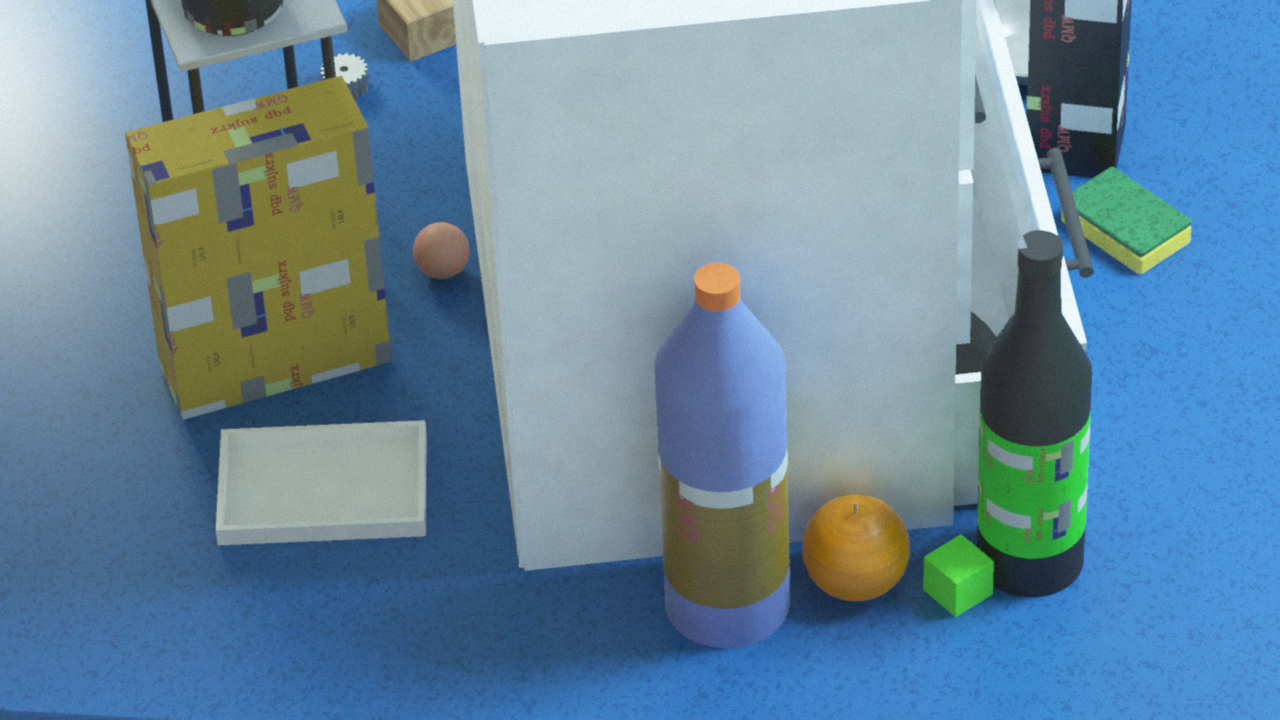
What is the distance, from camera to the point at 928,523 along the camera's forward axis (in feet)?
10.789

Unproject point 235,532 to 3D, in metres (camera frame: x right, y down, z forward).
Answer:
(-0.290, 0.123, 3.295)

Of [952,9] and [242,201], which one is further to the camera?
[242,201]

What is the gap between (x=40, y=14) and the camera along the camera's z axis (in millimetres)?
3746

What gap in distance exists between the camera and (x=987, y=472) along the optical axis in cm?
317.9

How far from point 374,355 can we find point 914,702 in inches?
20.48

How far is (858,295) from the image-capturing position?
3127mm

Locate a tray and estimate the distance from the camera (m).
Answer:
[322, 483], 3.341 m

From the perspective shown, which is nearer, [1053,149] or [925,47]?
[925,47]

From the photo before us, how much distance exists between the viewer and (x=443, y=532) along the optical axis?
10.843ft

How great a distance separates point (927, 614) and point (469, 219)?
21.34 inches

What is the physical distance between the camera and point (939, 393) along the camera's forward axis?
125.98 inches

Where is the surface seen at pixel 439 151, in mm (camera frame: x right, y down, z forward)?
(-157, -163, 3606)

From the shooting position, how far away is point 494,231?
3054 millimetres

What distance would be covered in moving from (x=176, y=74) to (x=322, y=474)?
1.576 feet

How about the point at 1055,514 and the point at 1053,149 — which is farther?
the point at 1053,149

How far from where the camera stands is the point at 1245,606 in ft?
10.580

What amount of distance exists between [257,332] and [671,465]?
404 millimetres
